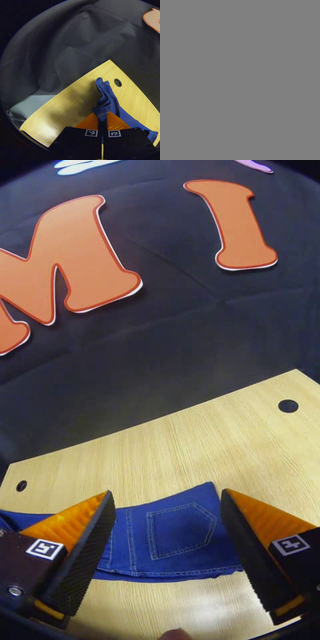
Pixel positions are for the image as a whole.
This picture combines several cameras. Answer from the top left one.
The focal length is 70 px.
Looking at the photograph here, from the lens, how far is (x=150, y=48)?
19.7 cm

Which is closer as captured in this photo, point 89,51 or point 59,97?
point 59,97

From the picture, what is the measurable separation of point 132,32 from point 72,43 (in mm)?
371

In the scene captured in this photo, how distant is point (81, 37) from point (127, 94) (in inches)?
19.04

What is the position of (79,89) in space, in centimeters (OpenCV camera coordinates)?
(-0.4, 3.7, 24.8)

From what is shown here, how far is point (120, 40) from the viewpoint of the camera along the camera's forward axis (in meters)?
0.304

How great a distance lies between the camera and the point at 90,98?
0.785 feet

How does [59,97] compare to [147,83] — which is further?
[147,83]

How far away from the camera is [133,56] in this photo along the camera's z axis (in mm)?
311

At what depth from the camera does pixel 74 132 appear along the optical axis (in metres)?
0.064

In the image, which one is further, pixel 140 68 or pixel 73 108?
pixel 140 68

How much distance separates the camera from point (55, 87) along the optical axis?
775 millimetres

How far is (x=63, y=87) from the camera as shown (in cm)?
73.6

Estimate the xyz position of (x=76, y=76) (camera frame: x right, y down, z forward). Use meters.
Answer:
(-0.034, -0.035, 0.599)

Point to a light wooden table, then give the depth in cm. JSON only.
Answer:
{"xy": [68, 104], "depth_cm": 20.4}

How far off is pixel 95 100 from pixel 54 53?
1.471ft

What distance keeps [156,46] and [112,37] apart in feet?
0.863

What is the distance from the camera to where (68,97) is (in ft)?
0.715
